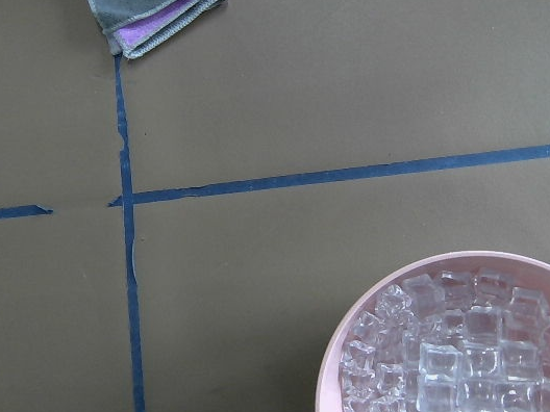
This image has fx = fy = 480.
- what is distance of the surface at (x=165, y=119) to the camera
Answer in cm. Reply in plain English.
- The surface at (x=165, y=119) sits about 43.5 cm away.
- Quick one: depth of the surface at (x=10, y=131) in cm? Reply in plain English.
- 45.8 cm or so.
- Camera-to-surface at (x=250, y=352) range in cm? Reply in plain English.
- Somewhere near 41.3 cm.
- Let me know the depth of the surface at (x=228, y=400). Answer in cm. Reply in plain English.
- 41.4 cm, roughly.
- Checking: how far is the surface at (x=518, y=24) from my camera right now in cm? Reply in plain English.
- Its depth is about 39.3 cm.
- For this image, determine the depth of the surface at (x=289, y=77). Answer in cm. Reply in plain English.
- I'd say 42.0 cm.
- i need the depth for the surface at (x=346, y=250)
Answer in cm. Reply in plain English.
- The camera is 40.5 cm from the surface at (x=346, y=250).
